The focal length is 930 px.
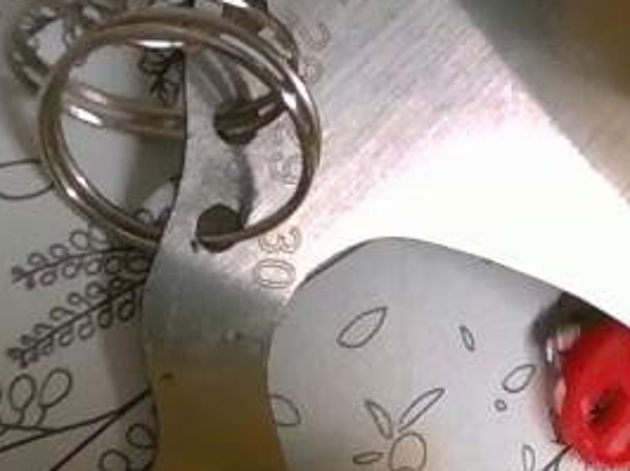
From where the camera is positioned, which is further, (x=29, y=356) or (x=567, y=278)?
(x=567, y=278)

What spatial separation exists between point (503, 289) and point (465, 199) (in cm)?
1.6

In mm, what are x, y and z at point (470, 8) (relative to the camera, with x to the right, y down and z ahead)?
(17, -25, 100)

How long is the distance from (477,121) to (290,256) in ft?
0.09

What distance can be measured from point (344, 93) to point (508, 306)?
34mm

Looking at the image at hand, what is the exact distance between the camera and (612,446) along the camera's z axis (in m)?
0.11

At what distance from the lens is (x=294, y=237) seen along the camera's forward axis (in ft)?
0.30

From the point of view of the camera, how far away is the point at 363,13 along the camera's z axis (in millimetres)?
96

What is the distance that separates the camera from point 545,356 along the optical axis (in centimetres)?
11.3

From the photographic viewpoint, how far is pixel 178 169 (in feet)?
0.29

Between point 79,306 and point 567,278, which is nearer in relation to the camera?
point 79,306

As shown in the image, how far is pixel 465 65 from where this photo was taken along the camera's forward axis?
0.325ft

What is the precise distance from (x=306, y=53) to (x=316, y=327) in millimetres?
28

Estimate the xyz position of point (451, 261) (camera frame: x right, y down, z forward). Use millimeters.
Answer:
(16, 3, 105)

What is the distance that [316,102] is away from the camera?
0.09 m

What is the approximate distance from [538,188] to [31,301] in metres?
0.05

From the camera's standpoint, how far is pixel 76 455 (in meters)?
0.09

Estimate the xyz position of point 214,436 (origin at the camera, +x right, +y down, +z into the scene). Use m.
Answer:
(-0.009, 0.019, 0.088)

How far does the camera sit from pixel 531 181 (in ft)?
0.34
